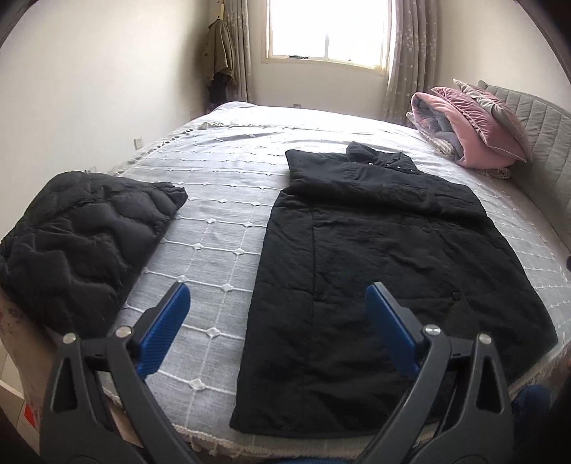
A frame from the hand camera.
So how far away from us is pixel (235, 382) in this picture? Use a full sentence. The camera depth at pixel (235, 382) is 7.6 inches.
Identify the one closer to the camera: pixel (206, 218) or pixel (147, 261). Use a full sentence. From the camera's viewpoint, the closer of pixel (206, 218) and pixel (147, 261) is pixel (147, 261).
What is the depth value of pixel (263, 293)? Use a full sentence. Along the camera's viewing axis, pixel (263, 293) is 10.1 inches out.
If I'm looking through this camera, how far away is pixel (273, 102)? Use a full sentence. Seen from the camera, pixel (273, 102) lies at a depth of 82.6 inches.
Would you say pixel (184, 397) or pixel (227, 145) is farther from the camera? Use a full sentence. Of the pair pixel (184, 397) and pixel (227, 145), the one farther out is pixel (227, 145).
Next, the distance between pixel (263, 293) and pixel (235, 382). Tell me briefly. Straight-line distance, pixel (263, 293) to pixel (235, 382): 4.4 inches.
